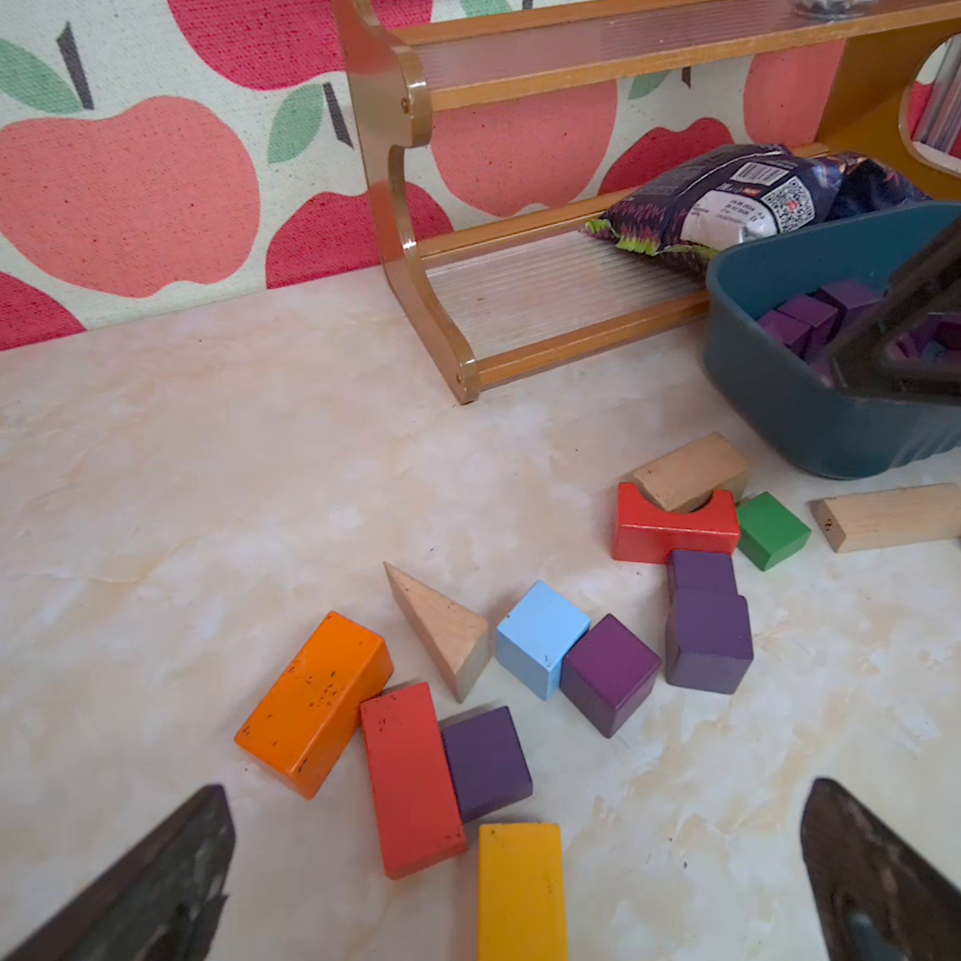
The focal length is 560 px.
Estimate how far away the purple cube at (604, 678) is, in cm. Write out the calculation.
True span ≈ 3.7 cm
Edges: (578, 707), (640, 640)
Apparent span = sqrt((640 - 578)^2 + (707 - 640)^2) = 91 px
Distance = focal length * true span / apparent span = 560 * 3.7 / 91 = 22.8 cm
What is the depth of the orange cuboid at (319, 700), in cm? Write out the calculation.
True span ≈ 3.8 cm
Edges: (281, 673), (357, 728)
Apparent span = sqrt((357 - 281)^2 + (728 - 673)^2) = 94 px
Distance = focal length * true span / apparent span = 560 * 3.8 / 94 = 22.6 cm
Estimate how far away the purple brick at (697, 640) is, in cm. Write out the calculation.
True span ≈ 3.4 cm
Edges: (667, 638), (752, 645)
Apparent span = sqrt((752 - 667)^2 + (645 - 638)^2) = 85 px
Distance = focal length * true span / apparent span = 560 * 3.4 / 85 = 22.4 cm
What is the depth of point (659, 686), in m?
0.253
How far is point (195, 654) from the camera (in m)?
0.268
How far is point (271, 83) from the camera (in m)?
0.432
